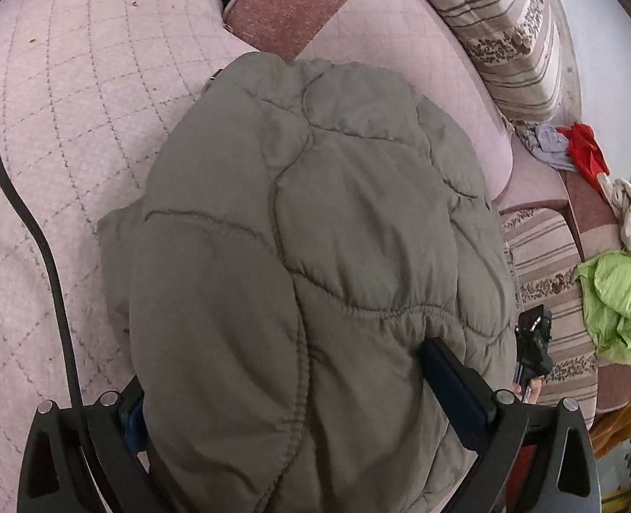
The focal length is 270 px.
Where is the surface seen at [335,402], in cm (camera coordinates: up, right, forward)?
(-4.9, 0.7, 8.1)

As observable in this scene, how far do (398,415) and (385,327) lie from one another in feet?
0.12

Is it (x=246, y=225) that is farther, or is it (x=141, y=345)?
(x=246, y=225)

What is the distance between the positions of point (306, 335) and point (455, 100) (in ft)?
1.47

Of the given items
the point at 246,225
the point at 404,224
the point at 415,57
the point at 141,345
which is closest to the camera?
the point at 141,345

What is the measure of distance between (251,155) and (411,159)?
0.08 meters

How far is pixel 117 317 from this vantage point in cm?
8.6

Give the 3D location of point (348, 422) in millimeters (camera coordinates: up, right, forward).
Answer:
(-57, 12, 80)

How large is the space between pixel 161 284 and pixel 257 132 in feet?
0.22

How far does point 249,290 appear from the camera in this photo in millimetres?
77

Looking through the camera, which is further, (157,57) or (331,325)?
(157,57)

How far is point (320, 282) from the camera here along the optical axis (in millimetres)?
90

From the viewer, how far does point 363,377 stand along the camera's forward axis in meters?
0.09

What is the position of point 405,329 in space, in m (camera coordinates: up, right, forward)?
(-0.028, 0.035, 0.098)

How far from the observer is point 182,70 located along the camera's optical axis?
146 millimetres

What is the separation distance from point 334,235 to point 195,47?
0.21 m

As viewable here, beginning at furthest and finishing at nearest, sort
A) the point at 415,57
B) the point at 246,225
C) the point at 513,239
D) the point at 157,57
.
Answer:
the point at 513,239 > the point at 415,57 > the point at 157,57 > the point at 246,225

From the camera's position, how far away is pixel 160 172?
79 millimetres

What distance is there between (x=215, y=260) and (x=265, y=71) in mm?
104

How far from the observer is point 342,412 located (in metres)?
0.08

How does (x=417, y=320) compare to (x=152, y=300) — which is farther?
(x=417, y=320)

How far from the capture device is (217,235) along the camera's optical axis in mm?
77

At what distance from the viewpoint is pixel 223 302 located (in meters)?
0.07
